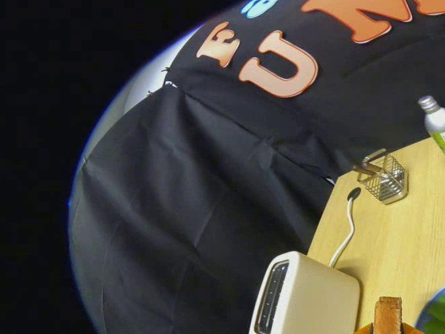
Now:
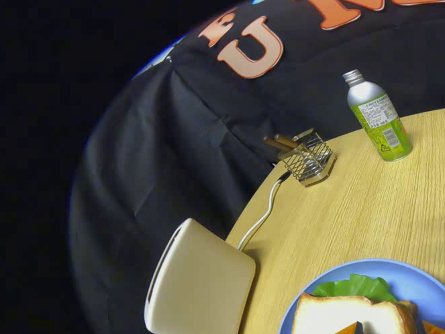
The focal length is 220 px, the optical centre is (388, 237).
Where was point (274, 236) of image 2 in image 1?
[368, 254]
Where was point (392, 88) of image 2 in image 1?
[439, 99]
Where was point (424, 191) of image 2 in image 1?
out of view
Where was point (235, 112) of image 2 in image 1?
[277, 132]
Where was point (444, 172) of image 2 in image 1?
out of view
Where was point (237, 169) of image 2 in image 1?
[293, 188]
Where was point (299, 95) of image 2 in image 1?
[345, 112]
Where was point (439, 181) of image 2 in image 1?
out of view
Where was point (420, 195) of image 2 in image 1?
out of view
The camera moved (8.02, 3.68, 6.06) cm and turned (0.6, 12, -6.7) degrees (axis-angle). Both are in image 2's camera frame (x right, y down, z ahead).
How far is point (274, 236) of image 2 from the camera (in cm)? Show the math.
In image 1: (368, 254)
Lens distortion: too large to triangulate
Depth by eye ≈ 39.2 cm
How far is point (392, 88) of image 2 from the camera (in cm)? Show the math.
In image 1: (439, 99)
Lens distortion: too large to triangulate
Depth by eye ≈ 48.5 cm
